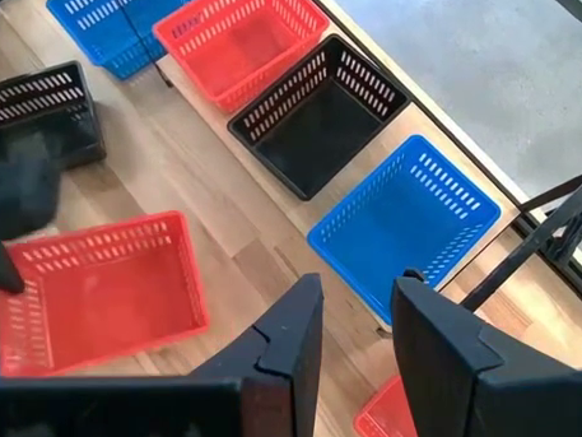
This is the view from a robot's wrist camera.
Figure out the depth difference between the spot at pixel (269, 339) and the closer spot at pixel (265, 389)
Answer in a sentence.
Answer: My estimate is 2.8 centimeters.
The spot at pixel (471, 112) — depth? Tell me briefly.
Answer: Roughly 138.2 centimeters.
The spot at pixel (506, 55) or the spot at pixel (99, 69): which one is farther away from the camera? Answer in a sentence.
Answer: I'd go with the spot at pixel (506, 55).
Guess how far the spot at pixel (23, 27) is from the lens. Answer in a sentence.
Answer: It's 54.6 centimeters away.
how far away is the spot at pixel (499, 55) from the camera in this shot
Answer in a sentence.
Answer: I'd estimate 143.9 centimeters.
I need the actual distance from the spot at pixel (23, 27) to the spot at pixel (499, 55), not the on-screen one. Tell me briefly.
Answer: Looks like 145.2 centimeters.
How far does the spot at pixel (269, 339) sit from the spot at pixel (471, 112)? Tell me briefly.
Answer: Looks like 150.4 centimeters.
